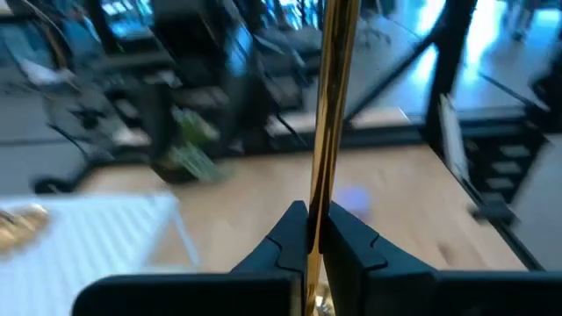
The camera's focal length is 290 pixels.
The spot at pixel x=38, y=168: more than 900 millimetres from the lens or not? Yes
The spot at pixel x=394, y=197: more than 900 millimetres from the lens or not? No
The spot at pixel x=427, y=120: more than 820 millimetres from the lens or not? No
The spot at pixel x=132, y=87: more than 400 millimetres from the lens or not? No
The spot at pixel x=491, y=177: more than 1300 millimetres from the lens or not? No
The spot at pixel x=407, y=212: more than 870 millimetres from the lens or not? No
